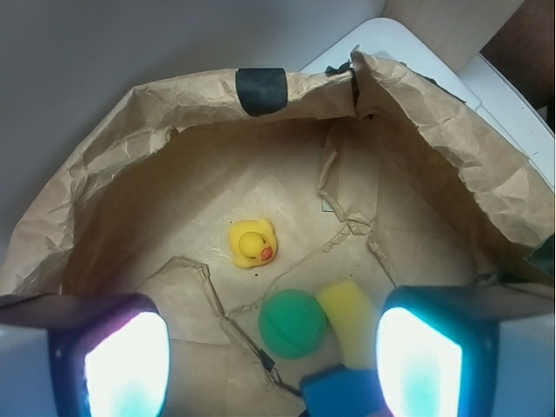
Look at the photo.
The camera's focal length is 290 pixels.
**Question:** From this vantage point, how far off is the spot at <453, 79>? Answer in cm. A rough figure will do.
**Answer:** About 21 cm.

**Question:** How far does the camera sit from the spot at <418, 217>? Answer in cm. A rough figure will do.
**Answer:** 20 cm or so.

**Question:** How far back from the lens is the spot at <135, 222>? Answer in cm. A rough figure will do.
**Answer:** I'd say 19 cm.

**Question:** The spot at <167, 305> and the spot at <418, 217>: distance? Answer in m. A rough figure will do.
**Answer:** Around 0.19 m, point to point.

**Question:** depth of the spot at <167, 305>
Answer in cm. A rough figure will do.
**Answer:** Depth: 20 cm.

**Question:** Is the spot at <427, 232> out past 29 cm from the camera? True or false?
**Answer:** false

